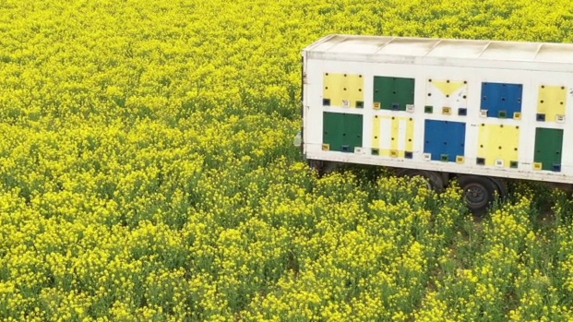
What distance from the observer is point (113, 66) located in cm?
2302

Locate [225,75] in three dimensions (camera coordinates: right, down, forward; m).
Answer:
(-1.56, -2.19, 22.03)

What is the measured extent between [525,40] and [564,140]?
14.0m

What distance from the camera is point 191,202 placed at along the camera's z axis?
14.3 meters

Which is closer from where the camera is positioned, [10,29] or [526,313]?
[526,313]

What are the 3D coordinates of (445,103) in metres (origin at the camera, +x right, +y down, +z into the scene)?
(2.41, -0.88, 13.64)

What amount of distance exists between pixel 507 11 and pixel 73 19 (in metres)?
14.7

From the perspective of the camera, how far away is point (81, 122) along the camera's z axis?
1793 centimetres

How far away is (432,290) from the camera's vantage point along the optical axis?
11882 mm

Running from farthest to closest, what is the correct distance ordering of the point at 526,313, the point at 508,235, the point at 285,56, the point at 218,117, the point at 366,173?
the point at 285,56, the point at 218,117, the point at 366,173, the point at 508,235, the point at 526,313

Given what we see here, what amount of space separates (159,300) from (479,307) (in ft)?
12.9

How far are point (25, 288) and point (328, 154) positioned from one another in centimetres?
564

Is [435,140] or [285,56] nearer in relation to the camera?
[435,140]

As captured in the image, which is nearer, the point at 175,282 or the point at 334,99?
the point at 175,282

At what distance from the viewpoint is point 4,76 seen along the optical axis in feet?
71.3

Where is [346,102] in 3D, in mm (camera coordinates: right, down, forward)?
(951, -939, 14117)

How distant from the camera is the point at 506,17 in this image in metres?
29.3

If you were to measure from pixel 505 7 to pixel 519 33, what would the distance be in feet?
14.0

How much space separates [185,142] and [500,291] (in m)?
7.50

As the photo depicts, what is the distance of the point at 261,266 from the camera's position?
11721mm

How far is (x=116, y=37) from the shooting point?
2629 cm

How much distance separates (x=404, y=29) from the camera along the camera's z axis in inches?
1057

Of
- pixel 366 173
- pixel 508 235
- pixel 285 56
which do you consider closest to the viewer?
pixel 508 235
